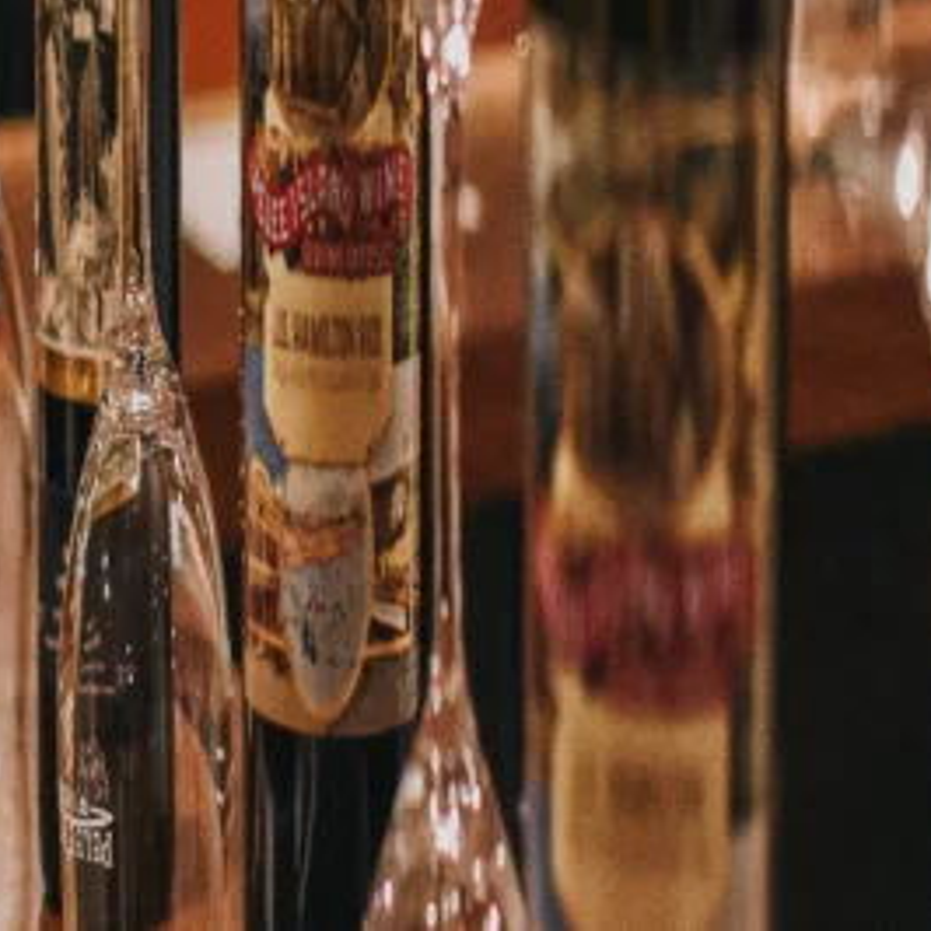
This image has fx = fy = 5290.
<question>Can you estimate how long the wine glass stem at (449, 379) is, in cm? Answer in a sentence.</question>
<answer>The true length of the wine glass stem at (449, 379), not its pixel size, is 10.3 centimetres.</answer>
<question>Please report the distance between the lens and the bottle label at (327, 278). (Unit: cm) Answer in a sentence.</question>
<answer>Relative to the camera, the bottle label at (327, 278) sits at a depth of 93.1 centimetres.</answer>
